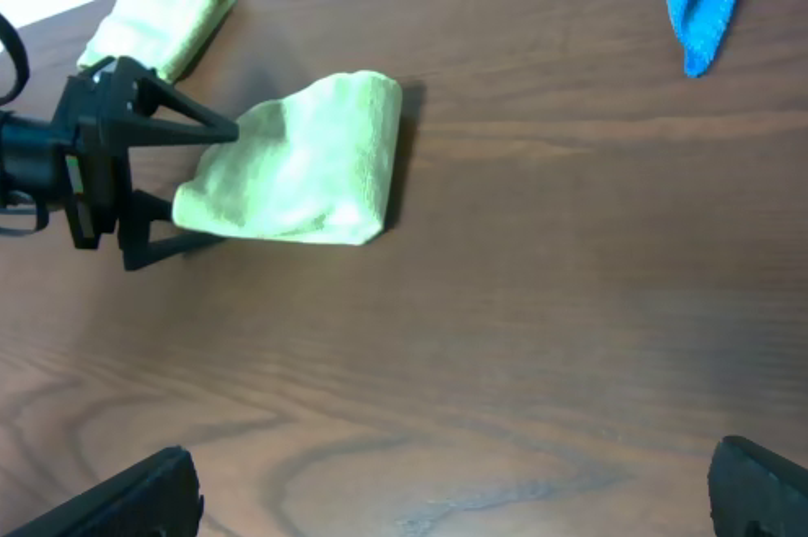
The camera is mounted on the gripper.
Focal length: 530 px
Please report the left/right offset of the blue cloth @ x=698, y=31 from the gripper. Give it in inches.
5.6 inches to the right
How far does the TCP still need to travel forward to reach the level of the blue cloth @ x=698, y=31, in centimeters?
26.0 centimeters
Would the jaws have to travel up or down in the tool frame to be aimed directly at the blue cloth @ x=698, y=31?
up
